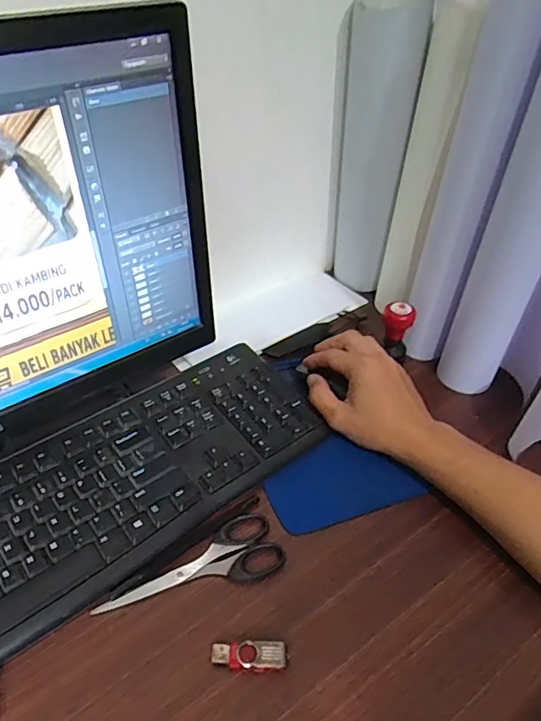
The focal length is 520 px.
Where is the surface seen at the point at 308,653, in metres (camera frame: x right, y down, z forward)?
(0.028, 0.214, 0.370)

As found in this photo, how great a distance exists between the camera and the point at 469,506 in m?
0.449

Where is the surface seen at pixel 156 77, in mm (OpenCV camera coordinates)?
(-78, -191, 368)

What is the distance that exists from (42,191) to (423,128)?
38.7cm

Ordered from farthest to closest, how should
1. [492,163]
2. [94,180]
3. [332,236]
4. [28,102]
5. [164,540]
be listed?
[332,236] > [492,163] > [164,540] > [94,180] > [28,102]

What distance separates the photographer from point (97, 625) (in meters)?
0.374

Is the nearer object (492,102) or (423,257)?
(492,102)

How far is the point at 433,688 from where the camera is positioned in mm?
356

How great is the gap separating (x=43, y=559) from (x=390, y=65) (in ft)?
1.788

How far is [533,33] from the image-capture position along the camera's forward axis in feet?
1.332

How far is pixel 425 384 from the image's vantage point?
0.605m

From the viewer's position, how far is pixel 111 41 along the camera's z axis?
34.2 cm

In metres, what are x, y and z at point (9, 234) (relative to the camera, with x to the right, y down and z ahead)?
(-0.175, -0.084, 0.352)

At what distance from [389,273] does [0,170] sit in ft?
1.546

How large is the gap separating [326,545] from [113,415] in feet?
0.758

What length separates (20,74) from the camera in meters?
0.321

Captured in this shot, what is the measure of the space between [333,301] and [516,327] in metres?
0.243

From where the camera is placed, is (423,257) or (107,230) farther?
(423,257)

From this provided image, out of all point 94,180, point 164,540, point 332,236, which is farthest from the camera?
point 332,236

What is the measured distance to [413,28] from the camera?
0.528 meters

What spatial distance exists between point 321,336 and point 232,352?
130 millimetres

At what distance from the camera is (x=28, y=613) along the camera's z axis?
37.1 cm

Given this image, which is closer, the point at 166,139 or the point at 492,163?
the point at 166,139
